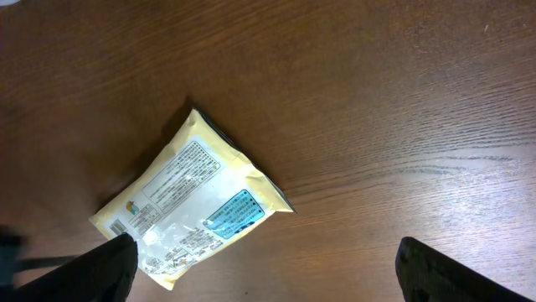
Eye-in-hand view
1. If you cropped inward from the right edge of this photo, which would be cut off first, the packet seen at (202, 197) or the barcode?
the packet
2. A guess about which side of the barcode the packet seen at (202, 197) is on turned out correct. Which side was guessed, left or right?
right
